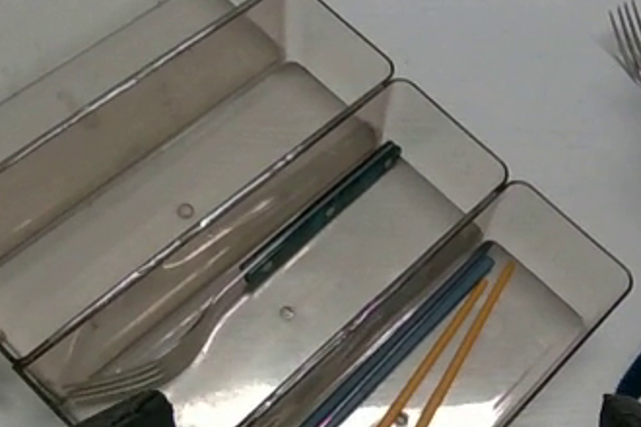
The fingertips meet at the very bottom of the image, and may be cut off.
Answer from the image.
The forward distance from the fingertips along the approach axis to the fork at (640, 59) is 14 inches.
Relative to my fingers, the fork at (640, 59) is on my right.
